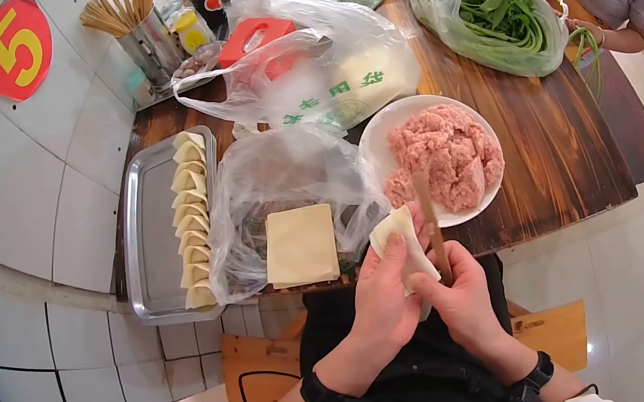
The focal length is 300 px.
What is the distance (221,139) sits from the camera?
49.7 centimetres

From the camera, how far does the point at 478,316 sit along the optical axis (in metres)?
0.257

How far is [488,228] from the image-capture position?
1.163 ft

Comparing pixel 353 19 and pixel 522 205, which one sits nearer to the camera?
pixel 353 19

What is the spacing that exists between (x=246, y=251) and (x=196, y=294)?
0.099 m

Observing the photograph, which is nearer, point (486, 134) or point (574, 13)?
point (486, 134)

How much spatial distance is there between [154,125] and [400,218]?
54.4 centimetres

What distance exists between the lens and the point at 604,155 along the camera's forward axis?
1.104 ft

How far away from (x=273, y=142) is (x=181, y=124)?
25.1 cm

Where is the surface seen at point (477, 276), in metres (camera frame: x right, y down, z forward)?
(0.162, 0.085, 0.283)

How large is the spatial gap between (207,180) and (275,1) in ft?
0.982

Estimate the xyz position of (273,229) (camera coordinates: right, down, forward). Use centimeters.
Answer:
(-6.6, 3.9, 40.4)

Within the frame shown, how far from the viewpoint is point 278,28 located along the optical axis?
0.467 m

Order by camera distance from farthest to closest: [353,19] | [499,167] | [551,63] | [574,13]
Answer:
[574,13], [551,63], [499,167], [353,19]

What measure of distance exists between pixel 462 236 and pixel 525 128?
0.214 m

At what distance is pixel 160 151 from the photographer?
1.657ft

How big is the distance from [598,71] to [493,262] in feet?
1.814

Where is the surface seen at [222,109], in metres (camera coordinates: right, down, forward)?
(-0.125, -0.108, 0.341)

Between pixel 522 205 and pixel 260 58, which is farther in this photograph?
pixel 260 58

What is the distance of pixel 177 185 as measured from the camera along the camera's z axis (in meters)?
0.429

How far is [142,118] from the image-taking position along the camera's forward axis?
578 millimetres

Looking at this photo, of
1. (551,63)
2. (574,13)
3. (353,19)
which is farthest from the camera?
(574,13)

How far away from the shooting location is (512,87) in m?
0.413
